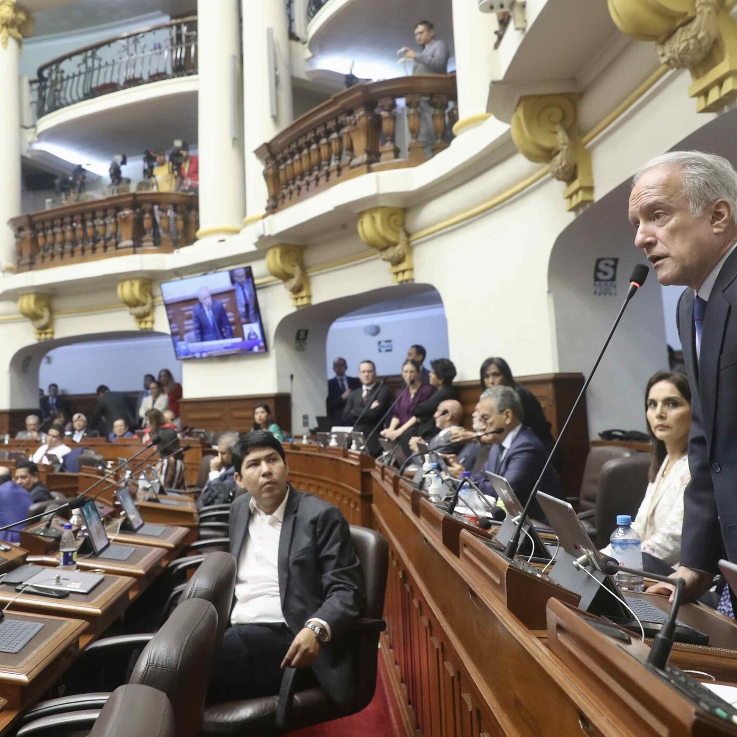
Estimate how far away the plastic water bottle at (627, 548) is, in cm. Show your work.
Edges: (619, 515), (630, 590)
Actual size ≈ 18.8 cm
Apparent size = √((630 - 619)² + (590 - 515)²) = 76 px
Focal length ≈ 830 px
Depth = focal length · actual size / apparent size = 830 · 18.8 / 76 = 205.3 cm
